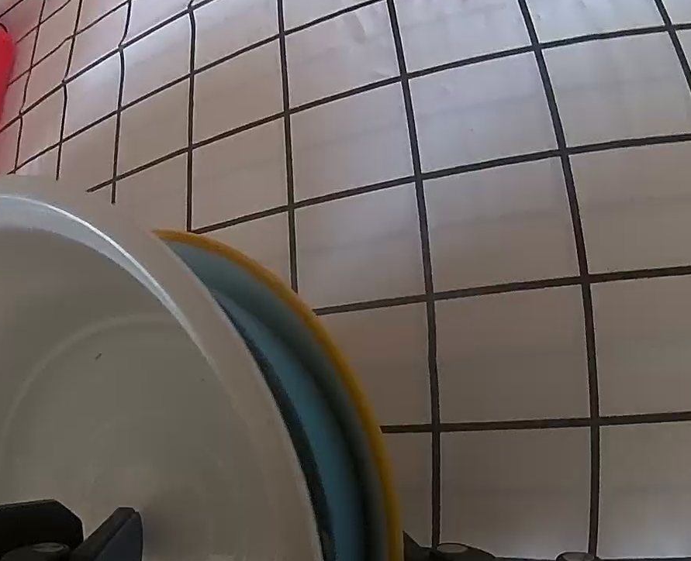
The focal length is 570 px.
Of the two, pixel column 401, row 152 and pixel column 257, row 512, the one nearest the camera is pixel column 257, row 512.
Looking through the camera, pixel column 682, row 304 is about 146mm away.
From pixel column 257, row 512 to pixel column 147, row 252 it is 65mm.
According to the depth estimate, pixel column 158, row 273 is 77mm from the camera.
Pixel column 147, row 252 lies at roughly 79mm from the camera.
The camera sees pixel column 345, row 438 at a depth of 94mm.
